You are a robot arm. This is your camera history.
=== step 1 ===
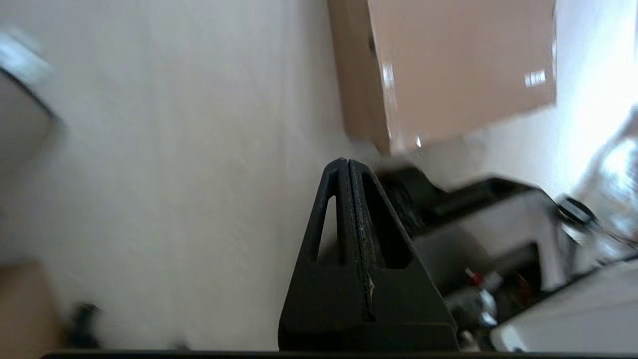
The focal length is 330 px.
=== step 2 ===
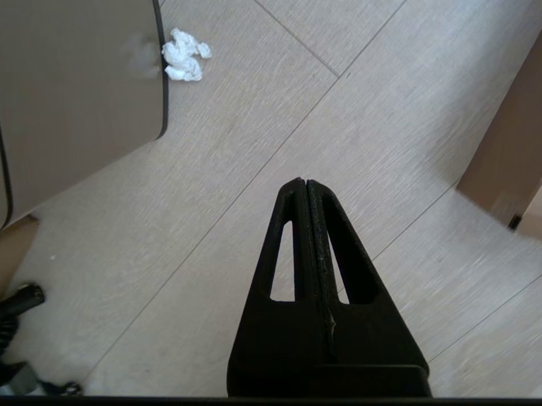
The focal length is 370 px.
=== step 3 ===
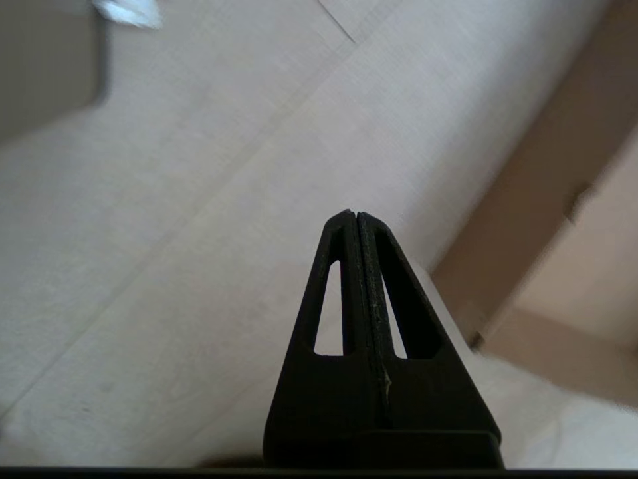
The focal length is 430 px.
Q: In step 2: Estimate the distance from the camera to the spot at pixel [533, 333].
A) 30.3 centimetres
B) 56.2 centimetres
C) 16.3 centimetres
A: B
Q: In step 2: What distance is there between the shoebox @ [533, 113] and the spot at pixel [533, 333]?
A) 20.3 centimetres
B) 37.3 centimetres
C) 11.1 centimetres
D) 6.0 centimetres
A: B
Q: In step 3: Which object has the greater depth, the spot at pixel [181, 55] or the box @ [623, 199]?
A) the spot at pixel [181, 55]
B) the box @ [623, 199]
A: B
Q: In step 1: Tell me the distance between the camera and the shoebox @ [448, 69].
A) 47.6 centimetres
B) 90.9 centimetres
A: A
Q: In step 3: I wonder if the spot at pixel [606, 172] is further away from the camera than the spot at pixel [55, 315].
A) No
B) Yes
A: A
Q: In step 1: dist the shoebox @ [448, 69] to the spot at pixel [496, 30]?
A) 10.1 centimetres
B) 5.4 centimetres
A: A
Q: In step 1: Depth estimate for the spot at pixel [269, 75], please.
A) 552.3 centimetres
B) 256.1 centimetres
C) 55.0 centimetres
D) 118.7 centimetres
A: C
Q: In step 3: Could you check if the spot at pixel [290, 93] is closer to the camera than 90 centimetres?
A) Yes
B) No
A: A
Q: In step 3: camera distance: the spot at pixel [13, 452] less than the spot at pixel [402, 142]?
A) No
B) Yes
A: A
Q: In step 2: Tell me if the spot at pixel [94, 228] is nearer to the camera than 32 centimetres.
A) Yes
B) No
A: B
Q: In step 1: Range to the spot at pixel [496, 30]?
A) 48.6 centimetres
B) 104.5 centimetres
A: A
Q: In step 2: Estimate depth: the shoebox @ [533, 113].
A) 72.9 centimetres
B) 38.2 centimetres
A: B
